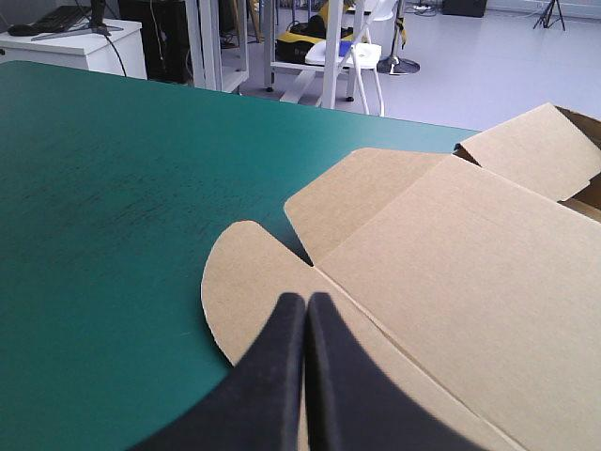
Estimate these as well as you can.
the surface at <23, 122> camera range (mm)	683
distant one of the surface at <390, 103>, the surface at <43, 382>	surface at <390, 103>
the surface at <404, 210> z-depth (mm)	421
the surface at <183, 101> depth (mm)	791
